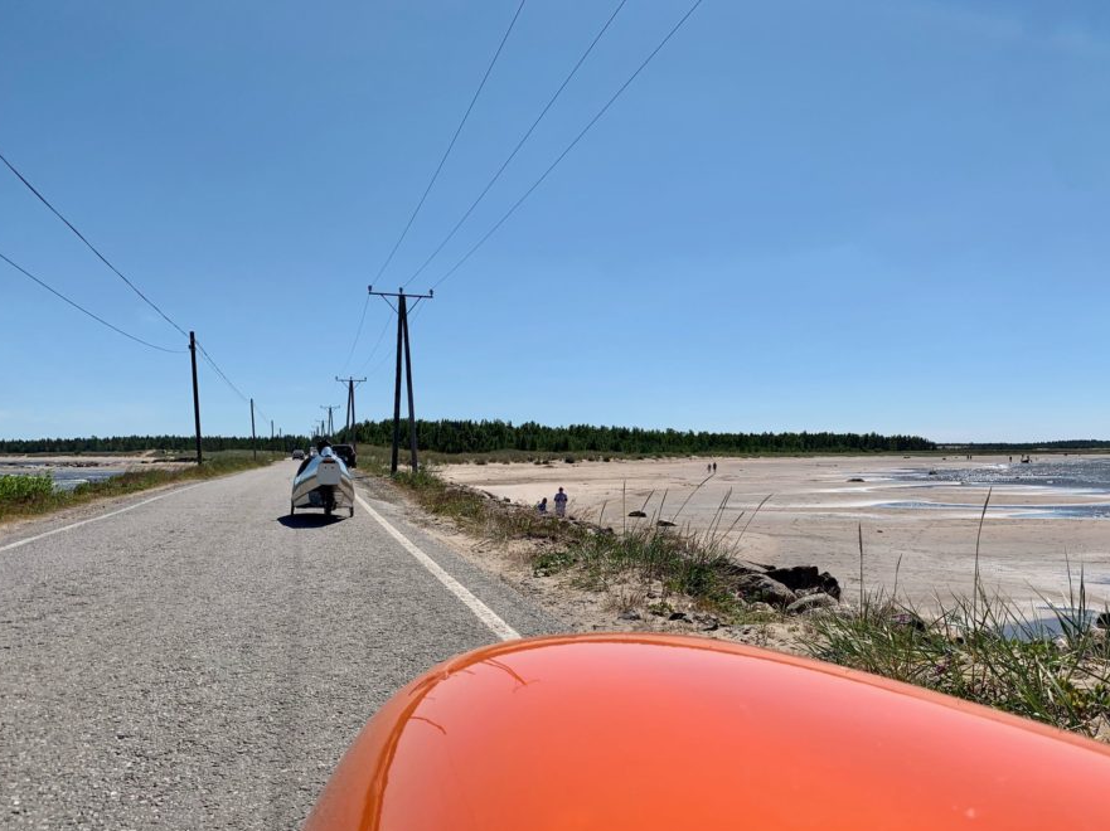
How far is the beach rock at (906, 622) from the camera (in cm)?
503.5
